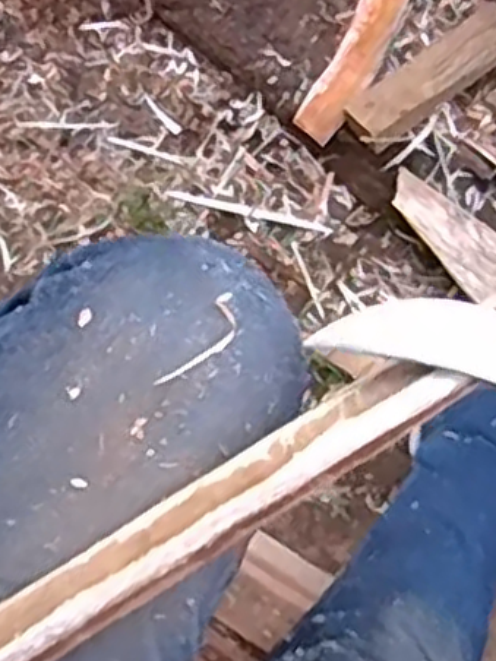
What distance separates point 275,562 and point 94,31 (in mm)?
660

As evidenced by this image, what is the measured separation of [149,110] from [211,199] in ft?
0.429

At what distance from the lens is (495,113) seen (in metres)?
1.027

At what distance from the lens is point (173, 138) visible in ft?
3.704

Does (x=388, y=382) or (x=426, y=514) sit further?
(x=426, y=514)

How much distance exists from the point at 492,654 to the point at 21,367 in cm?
77.4

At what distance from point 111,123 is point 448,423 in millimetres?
534

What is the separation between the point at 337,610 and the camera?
718mm

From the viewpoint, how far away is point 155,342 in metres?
0.365

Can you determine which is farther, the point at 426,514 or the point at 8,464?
the point at 426,514

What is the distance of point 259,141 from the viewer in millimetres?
1109

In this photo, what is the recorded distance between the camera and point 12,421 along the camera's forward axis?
37.6cm

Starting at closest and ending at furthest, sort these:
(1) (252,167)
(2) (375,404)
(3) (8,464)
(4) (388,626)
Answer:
1. (2) (375,404)
2. (3) (8,464)
3. (4) (388,626)
4. (1) (252,167)

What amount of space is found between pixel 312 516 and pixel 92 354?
0.696 metres

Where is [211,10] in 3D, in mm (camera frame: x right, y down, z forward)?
(-43, -374, 1076)

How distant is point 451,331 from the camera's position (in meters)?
0.327

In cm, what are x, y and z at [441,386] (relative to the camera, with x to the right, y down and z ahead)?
(6.8, 2.0, 33.0)

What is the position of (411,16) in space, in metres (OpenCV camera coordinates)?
(0.189, -0.363, 1.045)

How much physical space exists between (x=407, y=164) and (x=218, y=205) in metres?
0.241

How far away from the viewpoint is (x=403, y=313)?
1.077 feet

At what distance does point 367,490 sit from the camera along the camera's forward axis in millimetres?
1062

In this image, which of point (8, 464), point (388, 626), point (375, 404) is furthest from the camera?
point (388, 626)

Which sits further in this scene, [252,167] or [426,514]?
[252,167]
